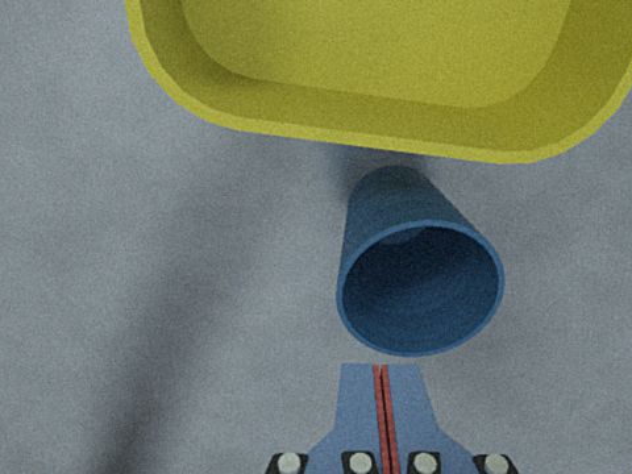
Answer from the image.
Seen from the camera, pixel (x=11, y=211) lies further off than pixel (x=601, y=3) by about 90 millimetres.
Taking depth into account, the cup @ (x=414, y=267) and pixel (x=11, y=211) are 256 millimetres apart.
Measured point to point, pixel (x=454, y=369) and pixel (x=113, y=210) are 278 millimetres apart.
Judging by eye, the cup @ (x=414, y=267) is 315 millimetres from the camera.
Judging by eye, pixel (x=608, y=211) is 332 millimetres from the camera.
Between pixel (x=321, y=241) and pixel (x=454, y=369), the greater distance from the camera belongs to pixel (x=454, y=369).
The distance between the camera and pixel (x=507, y=62) comes out to 278 millimetres.
